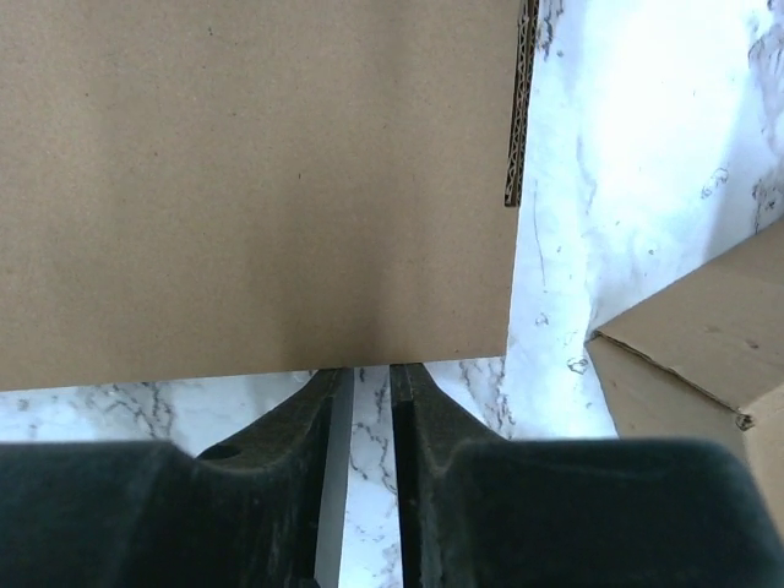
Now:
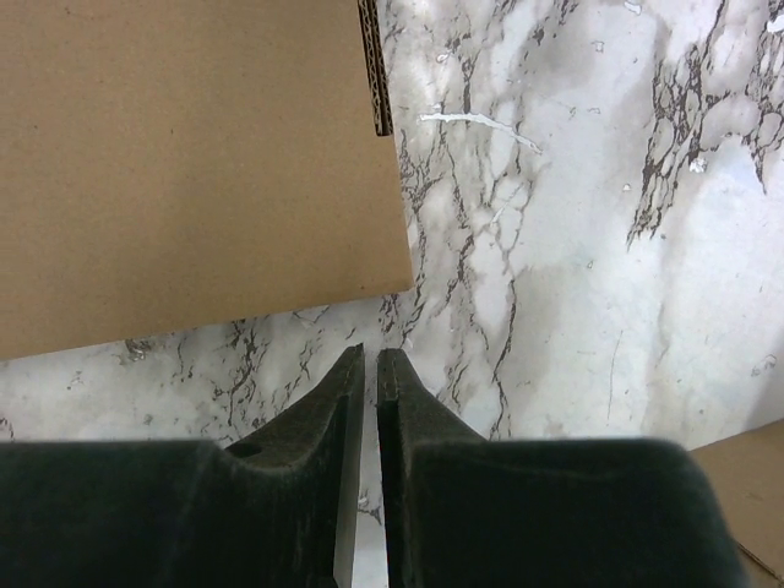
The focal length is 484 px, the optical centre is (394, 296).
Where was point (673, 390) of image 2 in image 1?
[613, 235]
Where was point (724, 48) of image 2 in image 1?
out of view
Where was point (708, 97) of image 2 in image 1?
out of view
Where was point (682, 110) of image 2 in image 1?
out of view
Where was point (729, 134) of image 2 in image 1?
out of view
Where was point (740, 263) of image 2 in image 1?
[663, 66]
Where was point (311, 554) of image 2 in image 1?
on the gripper
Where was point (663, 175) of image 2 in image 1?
out of view
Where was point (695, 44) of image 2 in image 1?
out of view
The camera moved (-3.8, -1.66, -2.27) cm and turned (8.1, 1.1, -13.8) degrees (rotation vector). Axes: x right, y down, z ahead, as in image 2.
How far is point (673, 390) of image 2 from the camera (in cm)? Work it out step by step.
Same point in image 1: (613, 235)
Lens distortion: small
Corrected for the turn = (613, 235) rotated by (-8.1, -1.1, 13.8) degrees = (602, 356)
Shift in x = 602 - 673 = -71 px
Pixels from centre = 602 - 394 = 208 px
Depth = (focal length · move right - pixels from centre · move ahead) / shift = (484 · (-3.8) - 208 · (-2.27)) / (-71) = (-1839.2 - (-472.16)) / (-71) = -1367.04 / (-71) = 19.3 cm
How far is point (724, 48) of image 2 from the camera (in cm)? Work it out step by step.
Same point in image 1: out of view, so can't triangulate
Depth ≈ 16.7 cm
